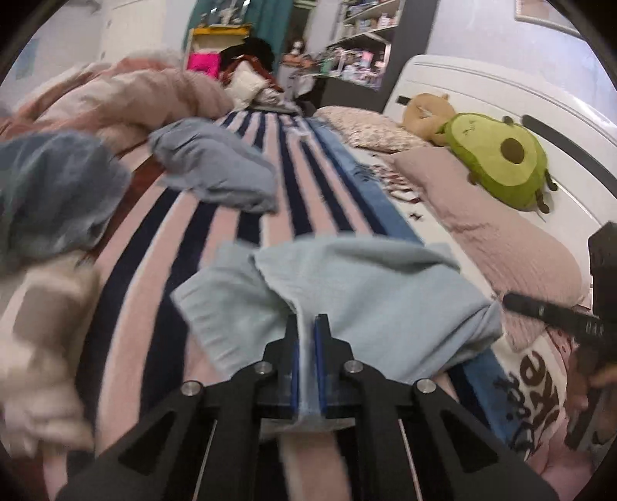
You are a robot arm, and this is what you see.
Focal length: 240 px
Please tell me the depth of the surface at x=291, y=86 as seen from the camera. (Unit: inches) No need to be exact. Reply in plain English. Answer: The camera sees the surface at x=291, y=86 at a depth of 88 in.
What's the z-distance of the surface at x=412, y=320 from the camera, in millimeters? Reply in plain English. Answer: In this image, the depth of the surface at x=412, y=320 is roughly 147 mm.
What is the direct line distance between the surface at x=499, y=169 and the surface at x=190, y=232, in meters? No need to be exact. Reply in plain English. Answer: The distance from the surface at x=499, y=169 to the surface at x=190, y=232 is 0.74 m.
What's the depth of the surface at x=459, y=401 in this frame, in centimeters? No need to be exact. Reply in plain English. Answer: From where the picture was taken, the surface at x=459, y=401 is about 16 cm away.
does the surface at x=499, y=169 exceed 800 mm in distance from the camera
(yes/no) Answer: No.
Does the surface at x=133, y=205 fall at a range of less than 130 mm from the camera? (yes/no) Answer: No.
